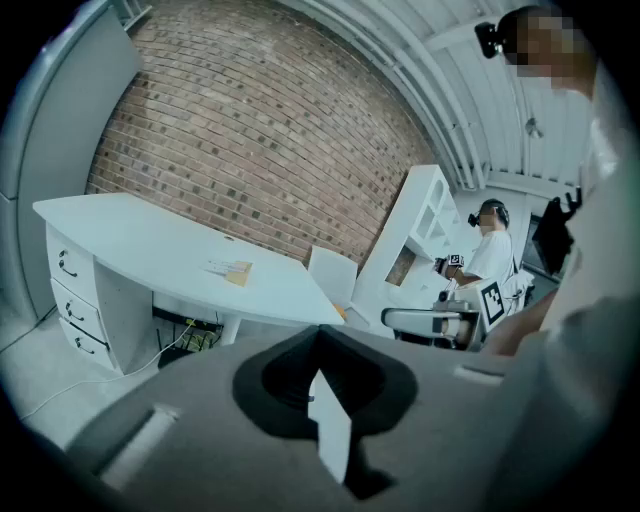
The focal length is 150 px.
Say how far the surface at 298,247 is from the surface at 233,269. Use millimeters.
623 mm
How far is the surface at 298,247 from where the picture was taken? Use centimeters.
105.0 cm
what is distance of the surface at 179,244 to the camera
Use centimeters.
43.5 cm
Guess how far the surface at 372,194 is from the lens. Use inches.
45.1 in
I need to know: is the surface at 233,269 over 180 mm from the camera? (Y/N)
Y
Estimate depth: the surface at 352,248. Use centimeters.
124.1 cm
